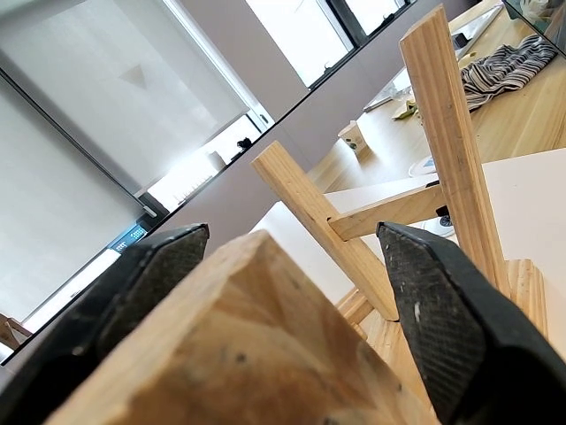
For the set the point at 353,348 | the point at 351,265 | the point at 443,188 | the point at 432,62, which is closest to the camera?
the point at 353,348

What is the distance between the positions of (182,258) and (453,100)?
6.01 inches

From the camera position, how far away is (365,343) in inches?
2.86

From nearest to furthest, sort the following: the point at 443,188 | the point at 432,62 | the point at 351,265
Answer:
the point at 432,62, the point at 443,188, the point at 351,265

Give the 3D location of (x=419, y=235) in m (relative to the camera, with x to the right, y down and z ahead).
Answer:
(0.037, 0.004, 0.077)

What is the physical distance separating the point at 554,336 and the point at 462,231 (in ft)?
0.34

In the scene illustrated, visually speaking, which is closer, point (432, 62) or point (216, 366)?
point (216, 366)

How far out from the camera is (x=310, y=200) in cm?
26.0

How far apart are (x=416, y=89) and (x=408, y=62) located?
15 mm

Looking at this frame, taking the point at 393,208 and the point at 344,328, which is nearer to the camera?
the point at 344,328

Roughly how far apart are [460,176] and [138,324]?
0.18m

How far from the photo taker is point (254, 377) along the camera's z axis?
0.162 ft

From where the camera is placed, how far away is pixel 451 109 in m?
0.14

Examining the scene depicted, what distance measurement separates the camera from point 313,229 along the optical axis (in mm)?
259

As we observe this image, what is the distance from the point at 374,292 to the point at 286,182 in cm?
14.1

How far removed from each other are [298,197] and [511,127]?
16.68 inches

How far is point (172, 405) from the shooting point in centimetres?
4.2

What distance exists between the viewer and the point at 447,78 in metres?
0.14

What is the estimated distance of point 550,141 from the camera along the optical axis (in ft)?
1.18

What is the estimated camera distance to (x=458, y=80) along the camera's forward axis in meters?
0.14

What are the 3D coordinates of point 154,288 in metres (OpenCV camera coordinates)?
(-0.033, 0.016, 0.065)

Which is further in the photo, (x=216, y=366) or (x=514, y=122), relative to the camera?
(x=514, y=122)

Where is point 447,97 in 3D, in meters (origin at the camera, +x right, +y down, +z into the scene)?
(0.083, -0.064, 0.142)
